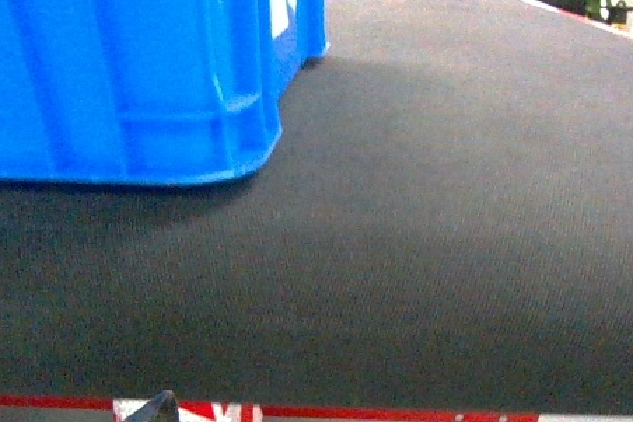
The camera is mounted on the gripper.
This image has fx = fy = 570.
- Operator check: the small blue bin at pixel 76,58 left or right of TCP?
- left
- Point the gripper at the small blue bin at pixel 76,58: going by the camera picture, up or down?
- up
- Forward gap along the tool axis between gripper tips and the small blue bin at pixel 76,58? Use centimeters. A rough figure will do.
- about 15 cm
